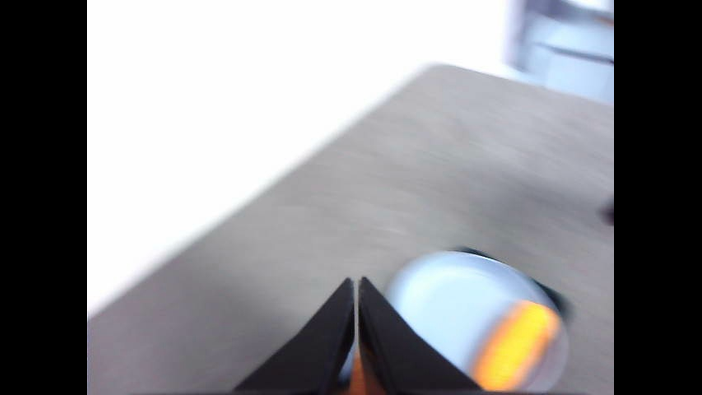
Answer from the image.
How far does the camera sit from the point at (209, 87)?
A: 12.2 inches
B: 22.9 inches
B
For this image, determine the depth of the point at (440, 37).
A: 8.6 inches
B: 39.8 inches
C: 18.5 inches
B
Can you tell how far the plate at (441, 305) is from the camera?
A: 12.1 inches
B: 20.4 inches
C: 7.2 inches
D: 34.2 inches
B
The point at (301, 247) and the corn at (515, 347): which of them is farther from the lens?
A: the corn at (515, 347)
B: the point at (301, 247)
B
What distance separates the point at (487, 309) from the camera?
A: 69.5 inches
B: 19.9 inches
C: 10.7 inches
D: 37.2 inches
B
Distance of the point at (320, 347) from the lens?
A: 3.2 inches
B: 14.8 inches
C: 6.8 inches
A
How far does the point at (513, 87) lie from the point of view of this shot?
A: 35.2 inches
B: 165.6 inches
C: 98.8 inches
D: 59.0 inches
A
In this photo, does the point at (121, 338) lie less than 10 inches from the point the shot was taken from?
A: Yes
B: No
B
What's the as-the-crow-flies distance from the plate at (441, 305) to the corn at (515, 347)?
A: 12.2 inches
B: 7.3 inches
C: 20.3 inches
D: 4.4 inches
D
